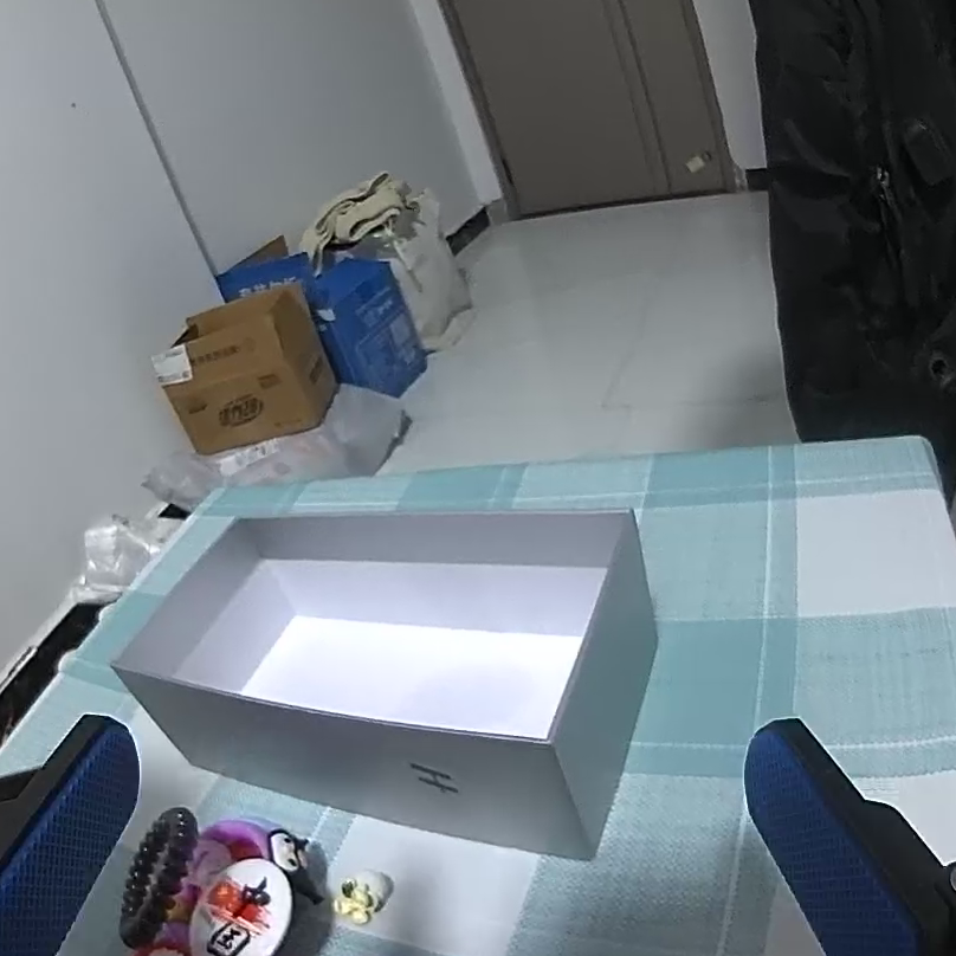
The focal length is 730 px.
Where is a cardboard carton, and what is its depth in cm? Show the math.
Pixel: (250, 381)
Edges: (170, 403), (322, 346)
Size in pixels = sqrt((322 - 170)^2 + (403 - 346)^2) = 162 px
Real size ≈ 29.4 cm
Depth = focal length * real size / size in pixels = 730 * 29.4 / 162 = 132.5 cm
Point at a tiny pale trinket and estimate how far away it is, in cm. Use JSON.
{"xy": [361, 897], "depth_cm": 20.6}
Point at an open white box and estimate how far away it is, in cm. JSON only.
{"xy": [593, 639], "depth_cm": 19.5}
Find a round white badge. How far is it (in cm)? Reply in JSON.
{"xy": [240, 918], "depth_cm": 18.7}
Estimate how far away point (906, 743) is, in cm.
18.9
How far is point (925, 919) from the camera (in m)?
0.06
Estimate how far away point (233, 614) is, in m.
0.32
